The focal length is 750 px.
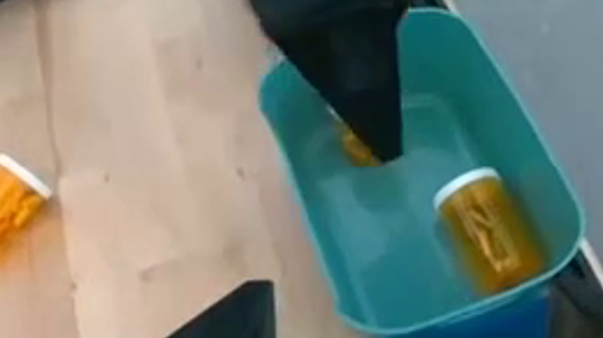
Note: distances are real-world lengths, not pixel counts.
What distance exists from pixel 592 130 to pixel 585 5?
33.4cm

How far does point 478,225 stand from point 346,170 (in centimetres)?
11.1

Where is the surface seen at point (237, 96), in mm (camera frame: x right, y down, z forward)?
(-48, -56, 579)

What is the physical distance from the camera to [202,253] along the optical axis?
20.22 inches

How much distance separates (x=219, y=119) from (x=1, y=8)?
254 mm

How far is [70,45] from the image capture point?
639mm

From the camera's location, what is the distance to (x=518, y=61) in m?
1.576

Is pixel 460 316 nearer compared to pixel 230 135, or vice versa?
pixel 460 316

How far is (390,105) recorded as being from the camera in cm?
27.8

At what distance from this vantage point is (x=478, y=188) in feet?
1.502

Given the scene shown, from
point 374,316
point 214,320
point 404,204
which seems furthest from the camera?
point 404,204

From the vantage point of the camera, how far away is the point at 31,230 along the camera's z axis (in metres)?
0.548

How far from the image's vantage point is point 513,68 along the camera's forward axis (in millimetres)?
1572

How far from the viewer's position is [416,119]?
0.535m

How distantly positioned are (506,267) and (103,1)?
42.0cm

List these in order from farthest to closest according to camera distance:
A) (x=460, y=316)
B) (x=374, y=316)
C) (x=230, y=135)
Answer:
(x=230, y=135) > (x=374, y=316) > (x=460, y=316)

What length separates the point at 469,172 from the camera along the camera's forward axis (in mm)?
505

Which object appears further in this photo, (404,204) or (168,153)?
(168,153)

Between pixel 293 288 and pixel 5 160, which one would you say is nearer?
pixel 293 288

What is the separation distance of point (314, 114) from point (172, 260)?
5.56 inches

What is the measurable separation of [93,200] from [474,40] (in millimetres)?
292

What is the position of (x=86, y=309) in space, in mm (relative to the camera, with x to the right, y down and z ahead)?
(-143, 94, 507)

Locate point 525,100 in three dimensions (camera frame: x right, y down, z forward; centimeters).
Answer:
(46.2, -14.0, 152.4)
